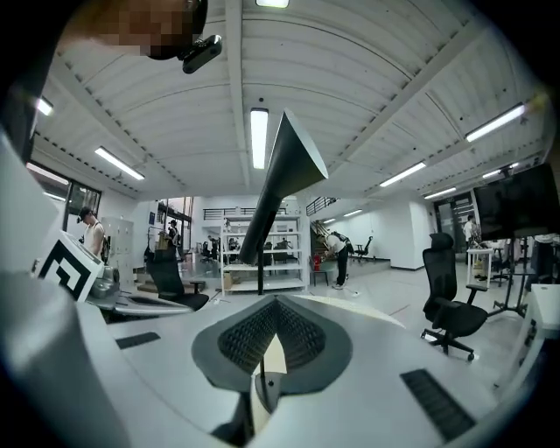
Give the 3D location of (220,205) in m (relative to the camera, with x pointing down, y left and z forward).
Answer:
(-1.178, 2.931, 6.359)

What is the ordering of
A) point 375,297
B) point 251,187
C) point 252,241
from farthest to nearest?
point 251,187
point 375,297
point 252,241

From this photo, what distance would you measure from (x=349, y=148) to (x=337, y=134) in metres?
0.432

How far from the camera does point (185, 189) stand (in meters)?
3.391

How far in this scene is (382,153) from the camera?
7.188 ft

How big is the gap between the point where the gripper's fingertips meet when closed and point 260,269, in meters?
0.173

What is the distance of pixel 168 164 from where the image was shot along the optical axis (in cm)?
228.1

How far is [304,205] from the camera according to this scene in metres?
3.705

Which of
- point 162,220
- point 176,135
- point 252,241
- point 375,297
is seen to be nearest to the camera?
point 252,241

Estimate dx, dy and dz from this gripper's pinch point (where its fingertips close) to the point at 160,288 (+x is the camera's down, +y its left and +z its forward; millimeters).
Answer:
(720, 1503, 1179)

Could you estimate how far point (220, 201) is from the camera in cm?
639.7

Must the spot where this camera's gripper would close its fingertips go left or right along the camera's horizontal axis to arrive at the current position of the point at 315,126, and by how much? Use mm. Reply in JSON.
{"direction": "right", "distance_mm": 603}

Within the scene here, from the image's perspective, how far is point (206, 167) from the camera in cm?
270.3

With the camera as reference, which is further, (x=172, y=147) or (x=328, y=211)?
(x=328, y=211)

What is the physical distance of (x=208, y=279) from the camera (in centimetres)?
341.7

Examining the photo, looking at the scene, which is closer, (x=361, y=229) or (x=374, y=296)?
(x=374, y=296)

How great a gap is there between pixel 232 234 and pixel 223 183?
1598mm

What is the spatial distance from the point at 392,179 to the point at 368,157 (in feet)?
2.423

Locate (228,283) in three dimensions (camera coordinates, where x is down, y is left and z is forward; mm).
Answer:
(1304, 1167, 2924)

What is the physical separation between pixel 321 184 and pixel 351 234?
3858 mm

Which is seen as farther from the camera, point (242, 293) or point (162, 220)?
point (162, 220)

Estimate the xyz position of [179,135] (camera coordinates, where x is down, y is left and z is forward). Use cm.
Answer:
(-154.3, 162.0, 162.2)

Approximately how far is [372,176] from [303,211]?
230.1cm

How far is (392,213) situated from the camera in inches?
161.55

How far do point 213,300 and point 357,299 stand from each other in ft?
9.878

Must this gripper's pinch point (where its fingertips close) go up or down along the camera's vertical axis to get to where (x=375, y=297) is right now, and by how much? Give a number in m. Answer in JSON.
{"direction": "down", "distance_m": 1.370}

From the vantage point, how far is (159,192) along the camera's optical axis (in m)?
3.262
